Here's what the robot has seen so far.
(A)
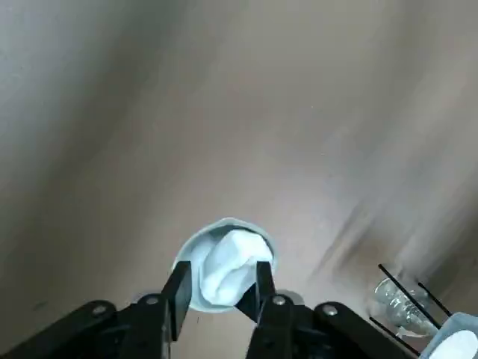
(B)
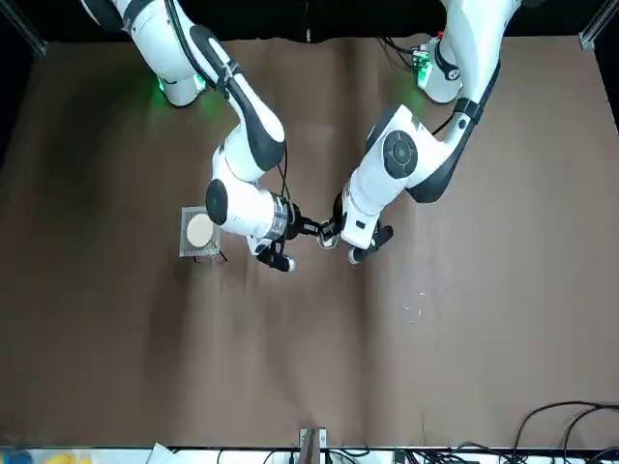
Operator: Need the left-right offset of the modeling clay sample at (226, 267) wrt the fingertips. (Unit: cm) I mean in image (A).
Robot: right: 0.1 cm
